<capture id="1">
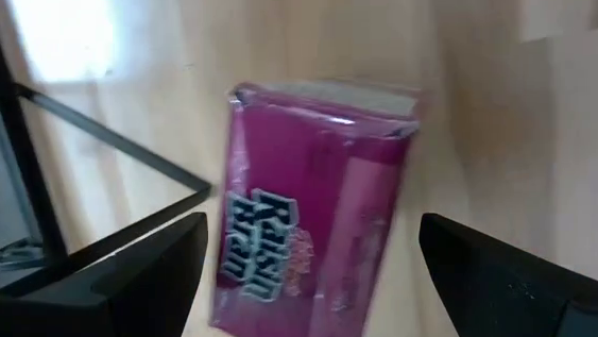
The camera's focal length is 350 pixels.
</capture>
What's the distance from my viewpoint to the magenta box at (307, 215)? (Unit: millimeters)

77 mm.

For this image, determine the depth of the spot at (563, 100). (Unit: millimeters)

158 mm.

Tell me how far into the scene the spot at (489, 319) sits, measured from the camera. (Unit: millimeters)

78 mm.

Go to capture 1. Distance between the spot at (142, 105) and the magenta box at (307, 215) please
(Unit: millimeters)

208 mm.

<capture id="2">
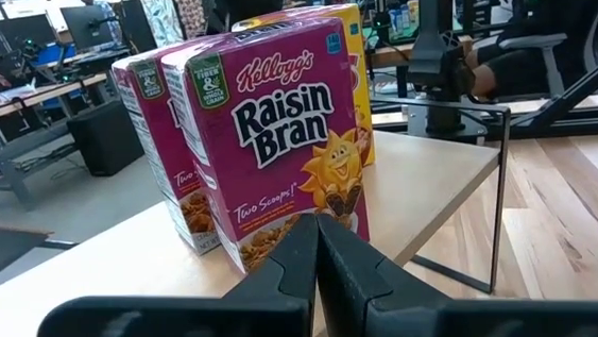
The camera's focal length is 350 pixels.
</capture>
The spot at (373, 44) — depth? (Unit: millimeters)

1668 mm.

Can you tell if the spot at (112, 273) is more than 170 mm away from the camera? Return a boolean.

True

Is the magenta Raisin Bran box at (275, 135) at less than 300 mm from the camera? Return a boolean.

True

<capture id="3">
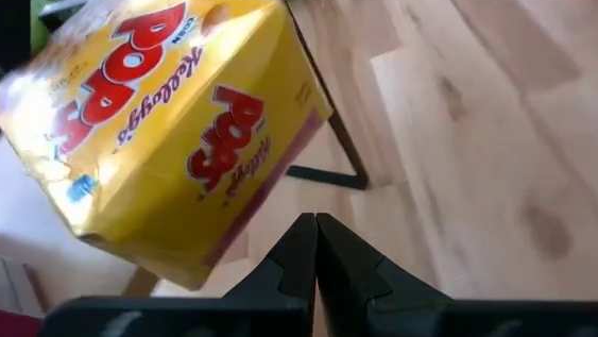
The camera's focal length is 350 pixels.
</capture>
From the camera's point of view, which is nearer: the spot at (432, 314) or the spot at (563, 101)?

The spot at (432, 314).

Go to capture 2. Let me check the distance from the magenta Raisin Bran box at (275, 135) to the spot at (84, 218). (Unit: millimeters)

2709 mm.

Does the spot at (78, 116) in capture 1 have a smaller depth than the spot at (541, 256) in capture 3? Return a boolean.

False

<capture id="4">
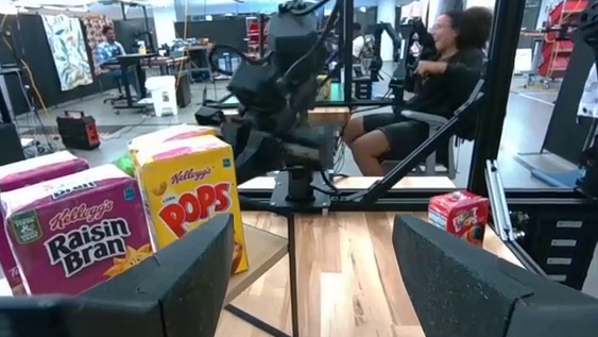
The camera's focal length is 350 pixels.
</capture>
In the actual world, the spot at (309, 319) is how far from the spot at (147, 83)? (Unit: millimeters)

5016 mm.

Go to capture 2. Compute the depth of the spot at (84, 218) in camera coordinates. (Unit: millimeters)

2364 mm.

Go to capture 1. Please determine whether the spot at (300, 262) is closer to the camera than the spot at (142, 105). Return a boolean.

True

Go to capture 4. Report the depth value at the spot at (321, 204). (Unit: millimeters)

725 mm.

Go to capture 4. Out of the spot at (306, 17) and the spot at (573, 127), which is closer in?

The spot at (306, 17).

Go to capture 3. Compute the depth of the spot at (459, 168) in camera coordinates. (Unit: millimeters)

243 mm.

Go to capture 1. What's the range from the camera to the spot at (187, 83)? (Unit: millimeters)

224 mm.

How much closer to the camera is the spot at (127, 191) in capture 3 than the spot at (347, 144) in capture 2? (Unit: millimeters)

98 mm.

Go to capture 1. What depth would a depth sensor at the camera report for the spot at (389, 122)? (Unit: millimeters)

69 mm.

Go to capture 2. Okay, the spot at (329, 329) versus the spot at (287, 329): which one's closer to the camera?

The spot at (287, 329).

